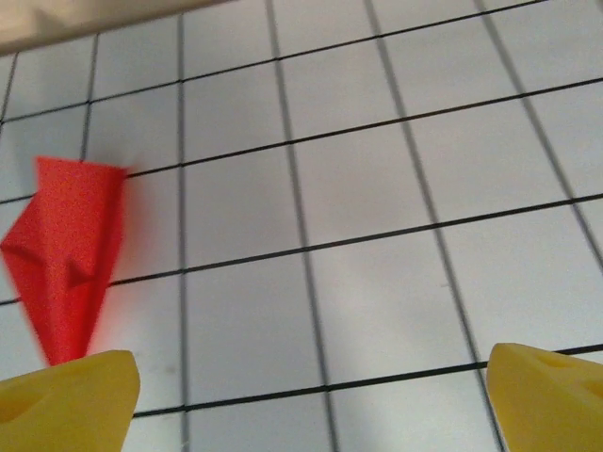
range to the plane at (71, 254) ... 0.284 m
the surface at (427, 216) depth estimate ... 0.283 m
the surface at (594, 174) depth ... 0.276 m
